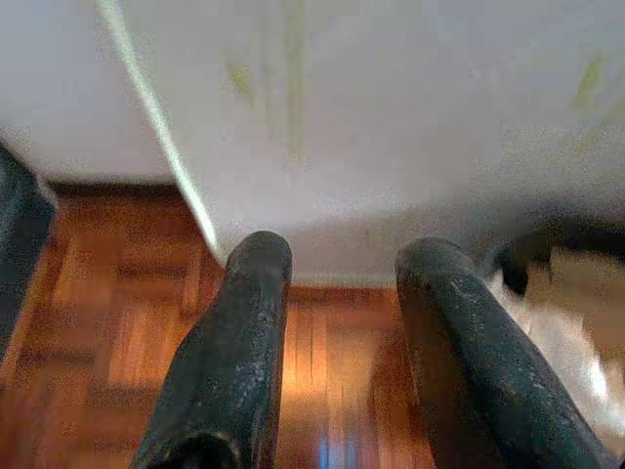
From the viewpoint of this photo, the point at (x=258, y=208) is 47.2 cm away.
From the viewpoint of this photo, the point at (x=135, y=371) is 61.2 cm away.
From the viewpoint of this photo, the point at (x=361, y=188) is 43.6 cm away.
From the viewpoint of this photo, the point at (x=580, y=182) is 43.3 cm away.
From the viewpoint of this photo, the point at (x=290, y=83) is 31.0 cm away.
